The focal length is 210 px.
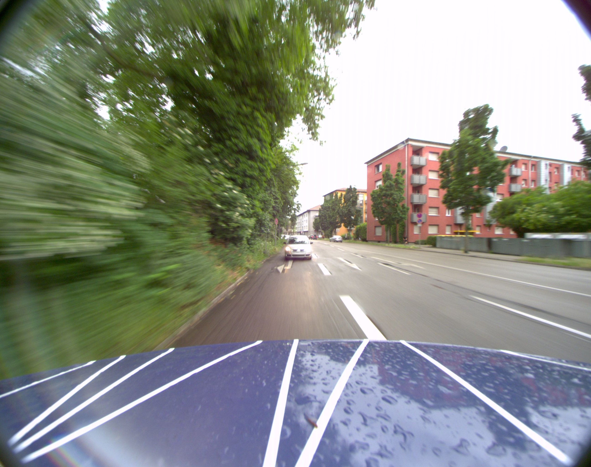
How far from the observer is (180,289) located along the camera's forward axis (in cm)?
360

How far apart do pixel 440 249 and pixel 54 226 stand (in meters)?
26.3

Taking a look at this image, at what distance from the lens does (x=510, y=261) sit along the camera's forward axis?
12.9 meters

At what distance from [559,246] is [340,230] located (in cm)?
5190

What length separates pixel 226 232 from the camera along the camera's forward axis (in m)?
9.17

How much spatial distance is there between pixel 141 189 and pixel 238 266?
4.37 meters

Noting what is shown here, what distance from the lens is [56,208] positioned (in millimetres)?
1935

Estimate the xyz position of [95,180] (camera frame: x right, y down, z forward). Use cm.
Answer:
(-225, -62, 232)

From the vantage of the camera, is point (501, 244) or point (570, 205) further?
point (570, 205)

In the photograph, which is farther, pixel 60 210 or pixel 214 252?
pixel 214 252

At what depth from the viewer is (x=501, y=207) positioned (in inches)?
937

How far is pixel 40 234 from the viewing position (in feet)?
5.59

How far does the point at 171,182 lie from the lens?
5357mm

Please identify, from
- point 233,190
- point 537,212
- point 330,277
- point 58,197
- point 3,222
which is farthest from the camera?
point 537,212

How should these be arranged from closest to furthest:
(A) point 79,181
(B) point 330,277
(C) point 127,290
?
(A) point 79,181
(C) point 127,290
(B) point 330,277

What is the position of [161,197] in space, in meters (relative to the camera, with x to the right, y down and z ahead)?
(-3.34, -0.95, 5.13)

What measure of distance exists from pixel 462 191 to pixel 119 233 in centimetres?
1976

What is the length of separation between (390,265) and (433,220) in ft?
81.5

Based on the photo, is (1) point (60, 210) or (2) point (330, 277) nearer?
(1) point (60, 210)

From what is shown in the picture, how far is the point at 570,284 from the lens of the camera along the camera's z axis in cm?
705

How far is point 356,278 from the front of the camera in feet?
27.4

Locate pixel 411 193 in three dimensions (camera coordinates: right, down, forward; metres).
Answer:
(16.58, -6.09, 29.89)

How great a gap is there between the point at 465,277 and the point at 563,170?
2108 inches
